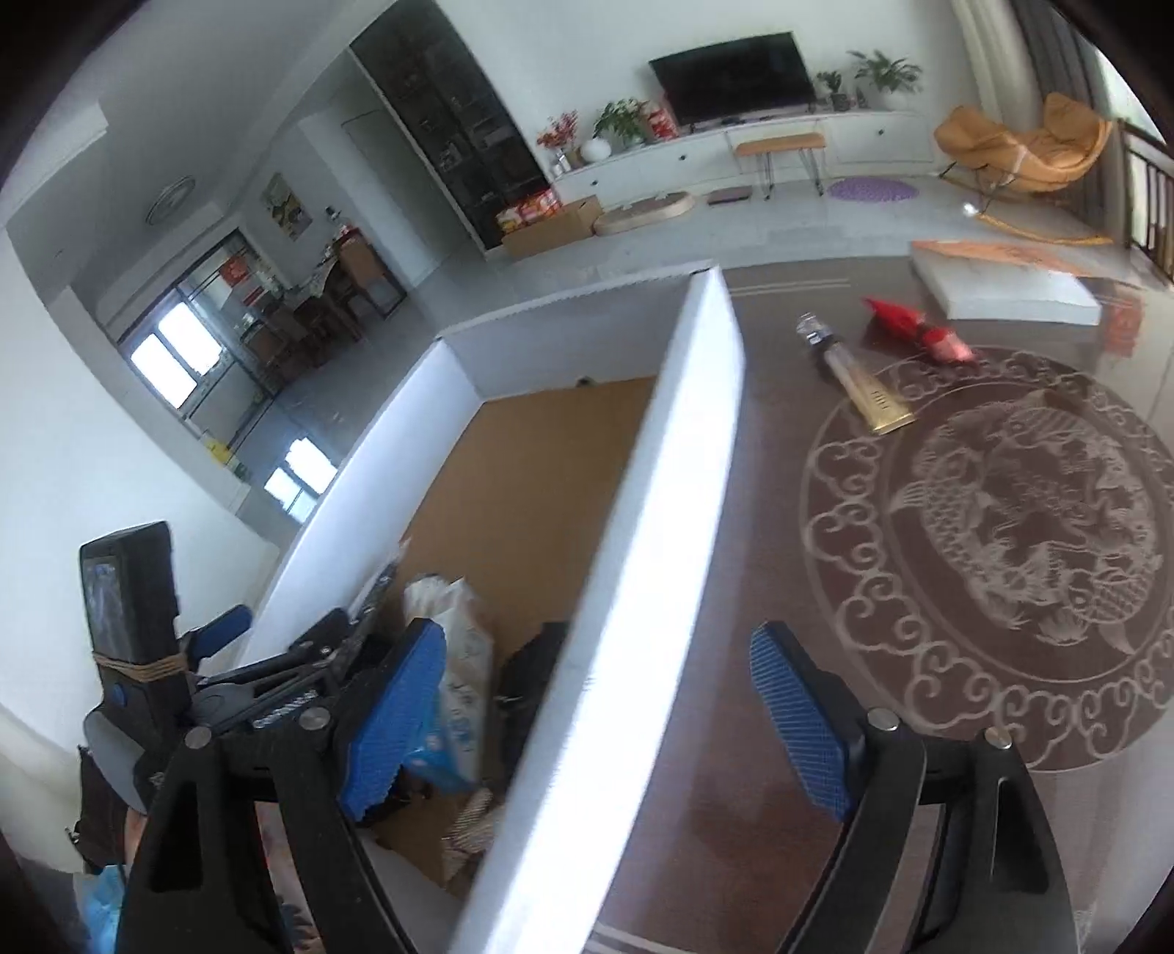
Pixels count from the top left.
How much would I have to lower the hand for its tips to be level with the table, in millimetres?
131
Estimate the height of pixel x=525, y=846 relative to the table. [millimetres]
103
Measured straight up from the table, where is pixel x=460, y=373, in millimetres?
54
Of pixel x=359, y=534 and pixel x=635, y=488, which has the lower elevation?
pixel x=359, y=534
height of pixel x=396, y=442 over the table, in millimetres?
71
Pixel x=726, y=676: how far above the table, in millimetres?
0
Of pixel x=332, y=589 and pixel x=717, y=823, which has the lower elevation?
pixel x=717, y=823
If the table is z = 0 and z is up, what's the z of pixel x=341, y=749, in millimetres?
191
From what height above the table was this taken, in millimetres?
242
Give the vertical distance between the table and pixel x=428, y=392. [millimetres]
73
